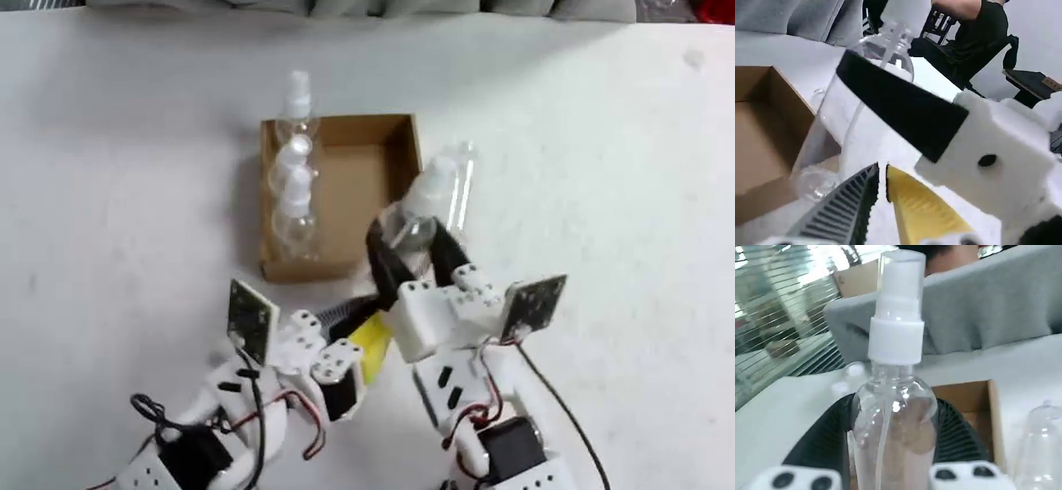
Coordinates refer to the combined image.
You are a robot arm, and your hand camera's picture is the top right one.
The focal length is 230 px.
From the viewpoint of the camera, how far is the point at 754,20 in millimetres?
404

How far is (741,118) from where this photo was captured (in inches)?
11.27

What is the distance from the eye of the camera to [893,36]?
0.135 meters

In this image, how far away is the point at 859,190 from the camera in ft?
0.335

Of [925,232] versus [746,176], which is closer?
[925,232]

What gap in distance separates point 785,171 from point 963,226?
0.229 m

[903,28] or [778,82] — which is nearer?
[903,28]

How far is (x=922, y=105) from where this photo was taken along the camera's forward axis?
0.093 meters

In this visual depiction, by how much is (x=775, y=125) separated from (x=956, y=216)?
11.27 inches

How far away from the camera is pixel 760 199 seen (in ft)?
0.688

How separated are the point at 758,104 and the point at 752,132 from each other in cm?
5.5

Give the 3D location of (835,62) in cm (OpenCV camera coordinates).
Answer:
(-12.9, -12.2, 46.5)

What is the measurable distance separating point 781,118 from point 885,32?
0.243 m

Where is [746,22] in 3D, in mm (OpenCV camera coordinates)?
(-266, -175, 400)

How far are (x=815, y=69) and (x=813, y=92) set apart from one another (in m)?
0.067

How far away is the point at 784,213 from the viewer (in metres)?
0.219

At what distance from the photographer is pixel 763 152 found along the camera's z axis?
0.871ft

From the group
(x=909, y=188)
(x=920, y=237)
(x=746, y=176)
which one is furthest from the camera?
(x=746, y=176)

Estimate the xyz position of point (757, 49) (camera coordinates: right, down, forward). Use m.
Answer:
(-0.240, -0.124, 0.391)

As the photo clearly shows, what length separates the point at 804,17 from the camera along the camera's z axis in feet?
1.480

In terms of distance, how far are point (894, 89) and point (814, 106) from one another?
10.47 inches

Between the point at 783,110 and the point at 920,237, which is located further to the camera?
the point at 783,110

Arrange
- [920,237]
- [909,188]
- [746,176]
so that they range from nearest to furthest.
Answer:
[920,237] < [909,188] < [746,176]
